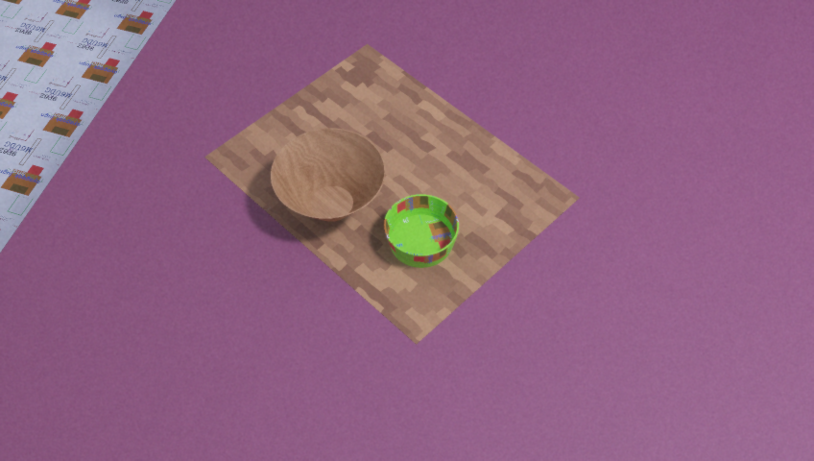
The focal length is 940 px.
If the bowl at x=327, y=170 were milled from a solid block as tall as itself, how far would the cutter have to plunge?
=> 4.7 cm
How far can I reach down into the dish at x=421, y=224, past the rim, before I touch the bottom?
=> 2.4 cm
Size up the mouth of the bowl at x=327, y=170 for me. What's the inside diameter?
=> 10.0 cm
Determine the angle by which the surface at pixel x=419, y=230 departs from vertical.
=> 90 deg
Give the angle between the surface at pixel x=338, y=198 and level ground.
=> 0 deg
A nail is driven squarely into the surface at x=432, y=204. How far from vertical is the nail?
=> 81 deg
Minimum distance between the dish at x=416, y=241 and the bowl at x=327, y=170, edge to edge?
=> 1.9 cm
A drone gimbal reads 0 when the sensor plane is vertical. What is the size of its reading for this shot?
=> 55 deg
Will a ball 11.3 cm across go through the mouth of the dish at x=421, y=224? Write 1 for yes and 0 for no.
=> 0
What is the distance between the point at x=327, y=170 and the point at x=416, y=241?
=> 11.0 cm
